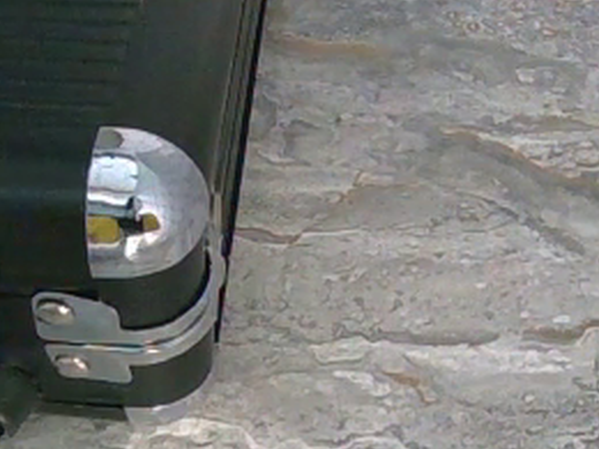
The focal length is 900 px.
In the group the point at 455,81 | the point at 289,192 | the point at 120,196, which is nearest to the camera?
the point at 120,196

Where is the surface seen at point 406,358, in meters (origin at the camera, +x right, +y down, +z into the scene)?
(0.022, 0.027, 0.183)

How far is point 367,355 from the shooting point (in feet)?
0.60

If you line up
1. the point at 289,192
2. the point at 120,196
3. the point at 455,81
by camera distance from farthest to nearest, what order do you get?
the point at 455,81 > the point at 289,192 > the point at 120,196

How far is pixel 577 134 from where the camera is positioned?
0.760 ft

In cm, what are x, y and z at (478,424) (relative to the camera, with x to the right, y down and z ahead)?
(3.5, 3.9, 17.3)

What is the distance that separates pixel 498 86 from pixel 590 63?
1.13 inches

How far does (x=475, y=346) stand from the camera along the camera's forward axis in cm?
18.6

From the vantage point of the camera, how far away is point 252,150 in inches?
8.79

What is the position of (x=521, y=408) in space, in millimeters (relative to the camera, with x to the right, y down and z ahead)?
(44, 36, 176)

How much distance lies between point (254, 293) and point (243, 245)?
0.01 meters

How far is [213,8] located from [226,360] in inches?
2.70

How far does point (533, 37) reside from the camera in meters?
0.26

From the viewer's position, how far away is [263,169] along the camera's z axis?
219 mm

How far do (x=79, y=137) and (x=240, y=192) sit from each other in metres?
0.09

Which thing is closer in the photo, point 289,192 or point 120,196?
point 120,196

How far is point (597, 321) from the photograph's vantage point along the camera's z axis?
19.2 centimetres

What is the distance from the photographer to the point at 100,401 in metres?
0.15

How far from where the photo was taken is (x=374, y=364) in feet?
0.59

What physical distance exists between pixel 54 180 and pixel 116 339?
0.03m

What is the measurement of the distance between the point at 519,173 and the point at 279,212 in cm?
5.9
